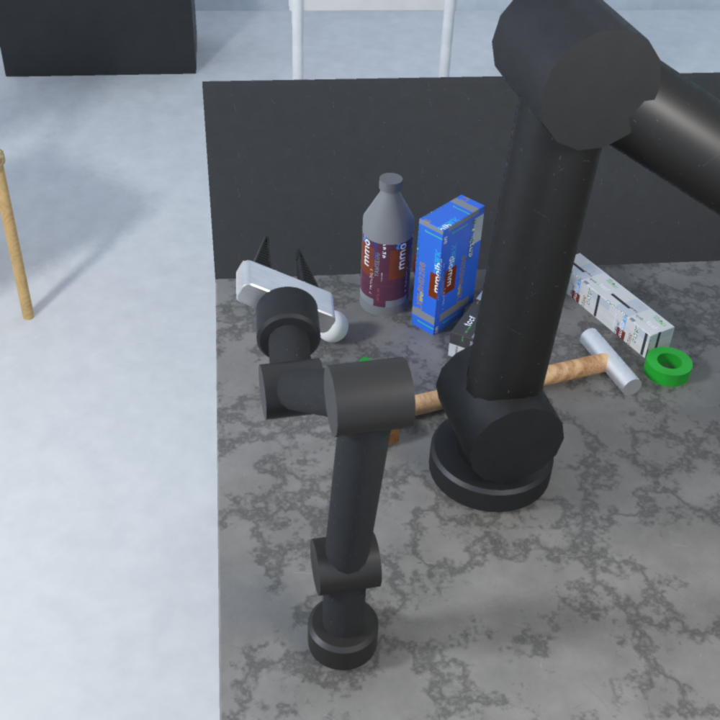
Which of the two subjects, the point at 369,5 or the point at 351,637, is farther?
the point at 369,5

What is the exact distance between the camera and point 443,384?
3.903ft

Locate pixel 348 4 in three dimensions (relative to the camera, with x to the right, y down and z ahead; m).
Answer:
(-0.028, -0.879, 2.615)

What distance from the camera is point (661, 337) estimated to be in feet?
4.58

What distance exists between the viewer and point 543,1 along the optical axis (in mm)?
907

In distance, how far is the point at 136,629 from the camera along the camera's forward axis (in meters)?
1.96

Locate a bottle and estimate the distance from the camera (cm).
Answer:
[387, 250], 138.9 cm

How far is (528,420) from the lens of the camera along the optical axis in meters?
1.11

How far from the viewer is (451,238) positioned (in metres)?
1.34

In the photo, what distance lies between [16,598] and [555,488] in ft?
4.01

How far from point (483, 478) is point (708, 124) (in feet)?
1.45

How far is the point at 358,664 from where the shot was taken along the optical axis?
1.01 meters

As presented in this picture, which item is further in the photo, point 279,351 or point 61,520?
point 61,520

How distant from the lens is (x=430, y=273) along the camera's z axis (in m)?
1.37

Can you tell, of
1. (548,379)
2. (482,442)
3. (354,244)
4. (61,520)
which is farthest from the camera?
(61,520)

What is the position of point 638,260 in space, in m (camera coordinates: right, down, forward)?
(0.511, -0.183, 1.941)

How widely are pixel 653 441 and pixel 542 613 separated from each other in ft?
1.01

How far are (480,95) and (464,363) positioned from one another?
68.3 centimetres
